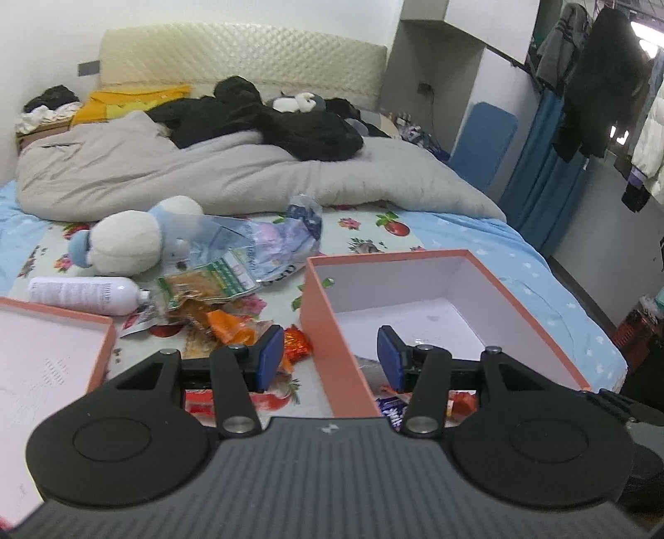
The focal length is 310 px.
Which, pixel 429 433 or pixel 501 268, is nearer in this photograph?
pixel 429 433

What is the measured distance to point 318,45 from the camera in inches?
62.15

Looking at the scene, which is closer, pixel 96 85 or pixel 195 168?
pixel 195 168

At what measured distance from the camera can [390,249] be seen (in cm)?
69.9

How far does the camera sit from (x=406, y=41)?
168.6cm

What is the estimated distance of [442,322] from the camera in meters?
0.54

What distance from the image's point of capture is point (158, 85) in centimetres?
140.6

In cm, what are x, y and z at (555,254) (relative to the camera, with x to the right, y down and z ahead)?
(179.5, -4.7, 202.8)

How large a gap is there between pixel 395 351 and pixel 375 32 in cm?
222.4

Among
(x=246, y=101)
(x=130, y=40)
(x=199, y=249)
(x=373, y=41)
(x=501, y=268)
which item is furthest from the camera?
(x=373, y=41)

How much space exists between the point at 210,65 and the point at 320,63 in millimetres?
679

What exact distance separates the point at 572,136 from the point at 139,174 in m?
1.66

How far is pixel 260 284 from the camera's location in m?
0.52

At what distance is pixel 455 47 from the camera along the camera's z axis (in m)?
1.61

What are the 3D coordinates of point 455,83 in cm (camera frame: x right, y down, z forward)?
(82.3, -118.1, 170.6)

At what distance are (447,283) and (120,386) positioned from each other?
1.877ft

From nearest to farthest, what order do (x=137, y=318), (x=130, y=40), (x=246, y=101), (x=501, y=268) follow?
1. (x=137, y=318)
2. (x=501, y=268)
3. (x=246, y=101)
4. (x=130, y=40)

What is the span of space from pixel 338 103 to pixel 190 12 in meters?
1.13

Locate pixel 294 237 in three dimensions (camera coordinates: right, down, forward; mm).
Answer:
(-67, -40, 537)

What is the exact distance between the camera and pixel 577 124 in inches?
37.44

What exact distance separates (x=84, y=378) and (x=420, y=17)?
2157mm

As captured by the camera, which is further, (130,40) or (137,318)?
(130,40)

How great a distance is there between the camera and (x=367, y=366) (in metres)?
0.36
